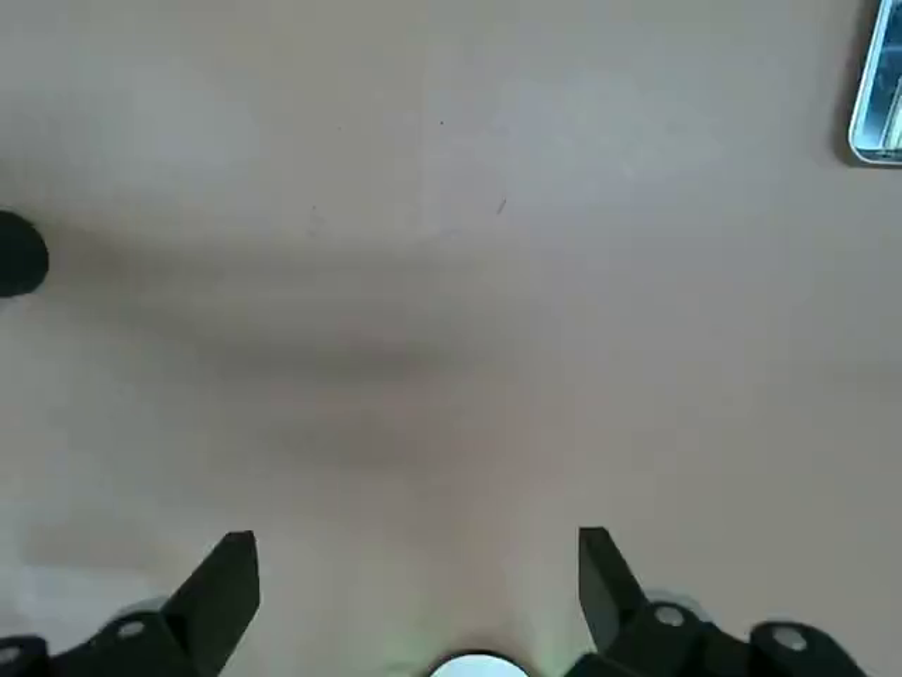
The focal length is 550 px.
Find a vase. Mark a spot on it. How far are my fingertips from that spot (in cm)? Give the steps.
Where the fingertips would meet: pixel (422, 532), depth ≈ 15.6 cm
Vase: pixel (21, 254), depth ≈ 56.2 cm
Ahead = object depth − fingertip depth = 56.2 − 15.6 = 40.6 cm
Right of the fingertips ≈ -43.9 cm
Down from the fingertips ≈ -14.4 cm
Total distance = √(ahead² + right² + down²) = √(40.6² + (-43.9)² + (-14.4)²) = 61.5 cm
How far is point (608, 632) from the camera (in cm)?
11.5
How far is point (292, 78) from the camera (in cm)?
53.0
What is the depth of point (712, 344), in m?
0.564
